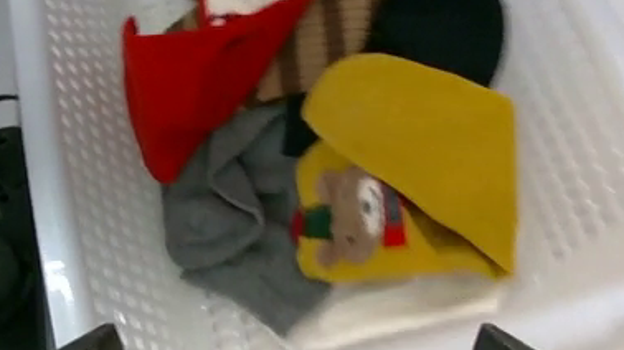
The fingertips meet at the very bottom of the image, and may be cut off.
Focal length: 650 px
Along the direction of approach, how far does the white basket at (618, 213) lie ahead of the tips in millimetres? Digits only.
=> 121
For alignment with the white basket, what lateral step should the arm take in millimetres?
=> 144 right
